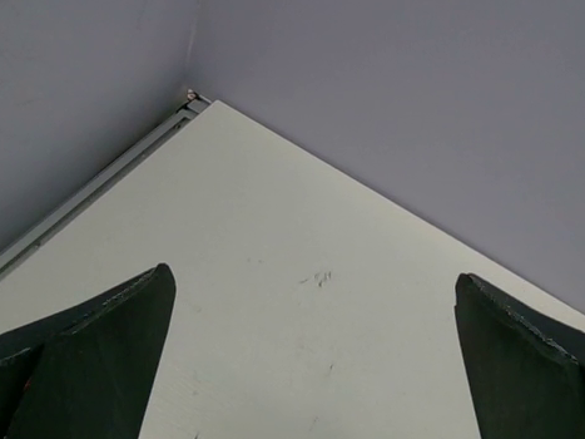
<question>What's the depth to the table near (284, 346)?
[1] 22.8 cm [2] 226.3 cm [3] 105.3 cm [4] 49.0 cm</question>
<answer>[4]</answer>
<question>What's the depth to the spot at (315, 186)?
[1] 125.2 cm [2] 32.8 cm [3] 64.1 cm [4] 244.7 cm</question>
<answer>[3]</answer>
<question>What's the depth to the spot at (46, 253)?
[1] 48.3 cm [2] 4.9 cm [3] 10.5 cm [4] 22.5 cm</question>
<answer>[1]</answer>
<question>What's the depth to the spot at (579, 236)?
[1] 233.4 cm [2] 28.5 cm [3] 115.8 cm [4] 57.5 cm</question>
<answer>[4]</answer>
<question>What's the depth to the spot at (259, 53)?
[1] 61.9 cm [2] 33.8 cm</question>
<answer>[1]</answer>
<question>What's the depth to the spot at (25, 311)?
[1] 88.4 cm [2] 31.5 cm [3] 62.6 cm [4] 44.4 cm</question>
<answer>[4]</answer>
